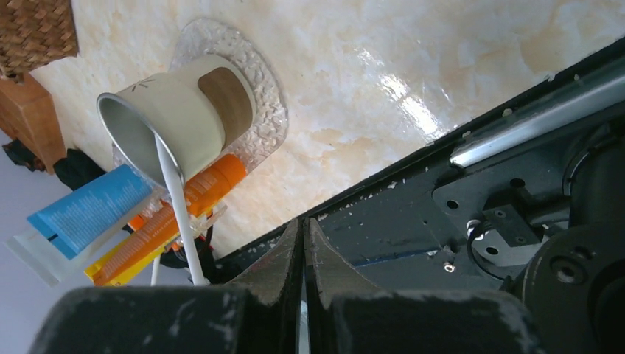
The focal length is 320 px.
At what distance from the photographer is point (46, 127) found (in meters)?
0.60

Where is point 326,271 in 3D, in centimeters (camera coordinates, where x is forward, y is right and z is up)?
(8.4, 0.4, -2.4)

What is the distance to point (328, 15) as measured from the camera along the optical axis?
0.18m

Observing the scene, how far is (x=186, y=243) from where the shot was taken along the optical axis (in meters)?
0.17

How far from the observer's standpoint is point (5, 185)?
0.73 metres

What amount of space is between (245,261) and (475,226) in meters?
0.39

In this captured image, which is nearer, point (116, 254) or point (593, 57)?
point (593, 57)

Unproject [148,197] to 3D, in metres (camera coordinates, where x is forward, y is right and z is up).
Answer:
(0.276, -0.143, -0.016)

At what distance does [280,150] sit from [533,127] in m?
0.18

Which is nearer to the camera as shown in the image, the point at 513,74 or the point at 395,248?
the point at 513,74

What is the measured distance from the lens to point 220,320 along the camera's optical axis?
0.103ft

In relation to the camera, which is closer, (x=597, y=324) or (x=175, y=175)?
(x=597, y=324)

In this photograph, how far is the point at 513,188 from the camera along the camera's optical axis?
0.555ft

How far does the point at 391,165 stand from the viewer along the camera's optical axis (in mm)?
218

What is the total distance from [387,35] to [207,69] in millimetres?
127

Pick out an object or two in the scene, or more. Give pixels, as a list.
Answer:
- clear tray (275, 122)

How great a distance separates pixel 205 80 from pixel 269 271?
0.17 metres

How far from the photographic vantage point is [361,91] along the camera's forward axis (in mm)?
194
